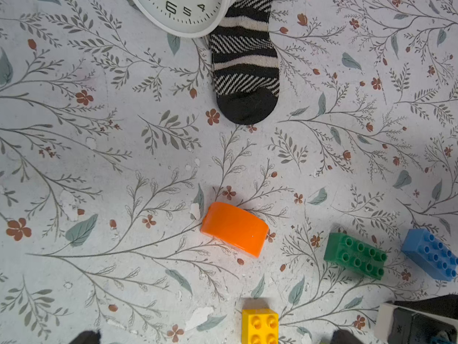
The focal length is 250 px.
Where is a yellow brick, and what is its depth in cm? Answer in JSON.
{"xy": [259, 321], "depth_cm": 23.7}
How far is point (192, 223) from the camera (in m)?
0.25
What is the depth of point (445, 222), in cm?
33.6
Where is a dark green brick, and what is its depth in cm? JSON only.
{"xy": [347, 251], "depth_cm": 27.2}
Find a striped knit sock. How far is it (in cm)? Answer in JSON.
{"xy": [244, 56], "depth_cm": 27.2}
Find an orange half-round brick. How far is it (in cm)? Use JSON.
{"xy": [232, 225], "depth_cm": 22.6}
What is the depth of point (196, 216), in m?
0.26
